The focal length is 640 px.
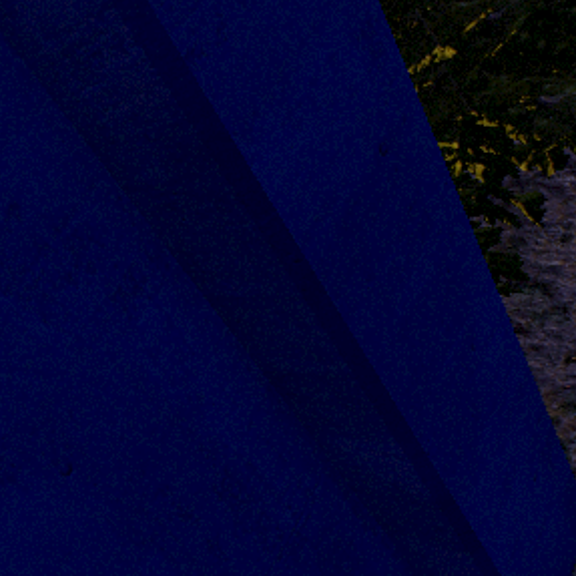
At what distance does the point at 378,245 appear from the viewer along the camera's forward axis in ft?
7.79

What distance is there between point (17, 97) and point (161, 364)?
97cm

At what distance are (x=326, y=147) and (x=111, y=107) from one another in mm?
687

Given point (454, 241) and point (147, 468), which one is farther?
point (454, 241)

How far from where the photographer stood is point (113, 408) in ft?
6.73

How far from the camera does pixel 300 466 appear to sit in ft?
9.28

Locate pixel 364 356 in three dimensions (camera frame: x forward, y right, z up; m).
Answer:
(2.31, 0.25, -0.25)

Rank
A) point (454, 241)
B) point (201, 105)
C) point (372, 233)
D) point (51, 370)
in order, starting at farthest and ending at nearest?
point (454, 241)
point (372, 233)
point (51, 370)
point (201, 105)

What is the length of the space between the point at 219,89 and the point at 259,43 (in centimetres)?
22

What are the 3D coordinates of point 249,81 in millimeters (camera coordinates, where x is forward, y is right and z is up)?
(1867, -121, 564)

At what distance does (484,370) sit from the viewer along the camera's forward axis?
3.05 meters

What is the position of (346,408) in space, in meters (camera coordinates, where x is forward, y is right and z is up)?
(2.55, 0.21, -0.48)

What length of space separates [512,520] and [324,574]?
3.32ft

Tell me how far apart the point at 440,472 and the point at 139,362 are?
1375mm

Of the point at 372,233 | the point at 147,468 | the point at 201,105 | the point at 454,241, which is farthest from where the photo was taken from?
the point at 454,241

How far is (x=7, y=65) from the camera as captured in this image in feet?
5.93

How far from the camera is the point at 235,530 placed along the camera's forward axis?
98.5 inches

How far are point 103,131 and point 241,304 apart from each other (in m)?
0.76

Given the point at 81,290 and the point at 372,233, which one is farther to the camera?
the point at 372,233

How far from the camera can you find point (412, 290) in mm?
2558

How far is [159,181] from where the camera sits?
200cm

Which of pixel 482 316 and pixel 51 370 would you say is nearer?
pixel 51 370

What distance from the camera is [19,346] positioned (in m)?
1.79
